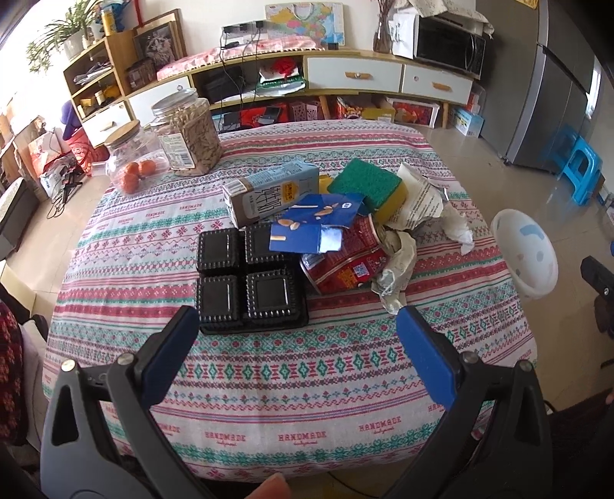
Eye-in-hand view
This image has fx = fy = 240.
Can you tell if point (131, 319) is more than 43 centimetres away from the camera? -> No
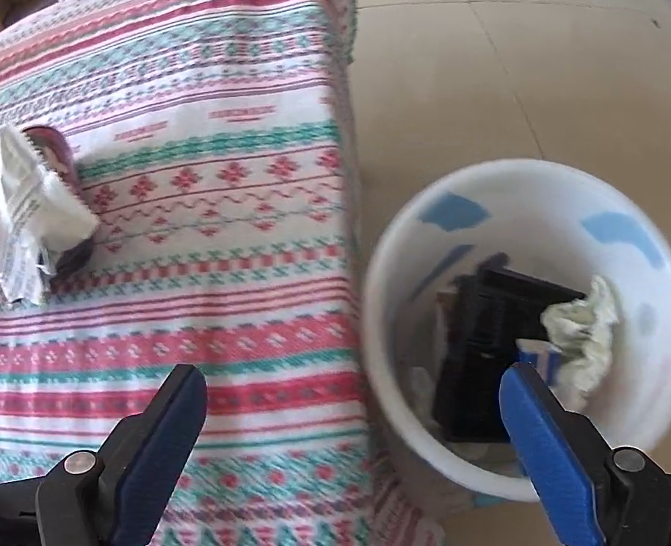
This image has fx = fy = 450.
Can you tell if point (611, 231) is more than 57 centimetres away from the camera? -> No
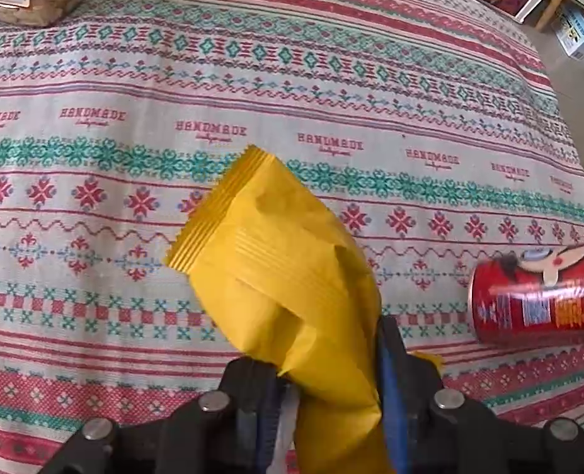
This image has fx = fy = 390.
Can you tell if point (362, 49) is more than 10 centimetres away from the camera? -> Yes
